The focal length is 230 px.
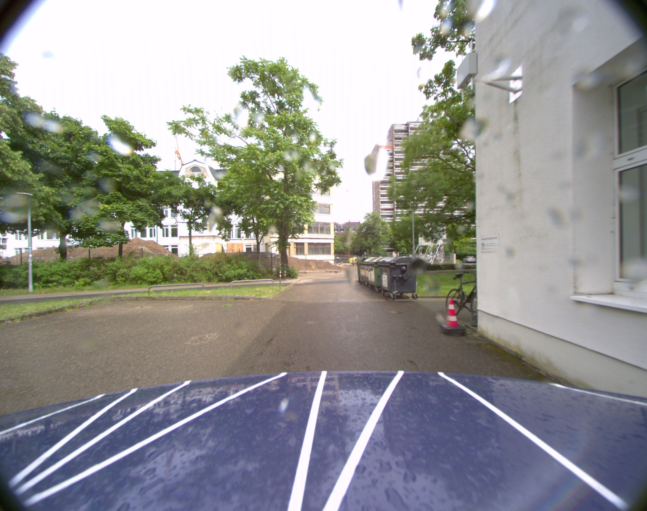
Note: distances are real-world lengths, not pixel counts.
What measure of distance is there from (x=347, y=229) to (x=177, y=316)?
6104 centimetres

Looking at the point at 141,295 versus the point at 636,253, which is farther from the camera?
the point at 141,295

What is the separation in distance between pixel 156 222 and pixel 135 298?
6464 mm

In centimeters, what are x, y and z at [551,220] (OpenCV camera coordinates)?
(261, -43, 261)

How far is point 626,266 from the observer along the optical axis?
2.27 m

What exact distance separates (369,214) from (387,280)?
164 ft

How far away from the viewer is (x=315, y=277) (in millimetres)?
19498

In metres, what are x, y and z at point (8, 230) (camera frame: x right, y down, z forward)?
(-18.74, -1.65, 13.44)

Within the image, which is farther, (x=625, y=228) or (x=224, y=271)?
(x=224, y=271)

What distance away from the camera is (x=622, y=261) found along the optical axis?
232 centimetres

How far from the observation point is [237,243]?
47.2 metres

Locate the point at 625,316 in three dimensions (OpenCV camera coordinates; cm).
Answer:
(303, 59, 229)

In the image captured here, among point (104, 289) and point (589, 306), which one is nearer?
point (589, 306)

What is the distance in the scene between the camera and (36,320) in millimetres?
5987

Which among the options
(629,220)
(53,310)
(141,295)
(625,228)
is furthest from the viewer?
(141,295)

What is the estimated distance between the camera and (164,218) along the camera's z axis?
47.8 feet

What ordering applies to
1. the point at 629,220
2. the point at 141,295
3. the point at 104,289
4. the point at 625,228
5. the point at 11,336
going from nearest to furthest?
the point at 625,228
the point at 629,220
the point at 11,336
the point at 141,295
the point at 104,289

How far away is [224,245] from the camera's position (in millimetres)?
47261

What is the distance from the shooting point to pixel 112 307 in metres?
7.83

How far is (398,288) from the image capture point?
24.1 ft

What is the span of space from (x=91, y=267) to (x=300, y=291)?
38.3 feet

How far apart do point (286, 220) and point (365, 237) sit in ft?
144

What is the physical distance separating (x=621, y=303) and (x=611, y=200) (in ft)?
3.50
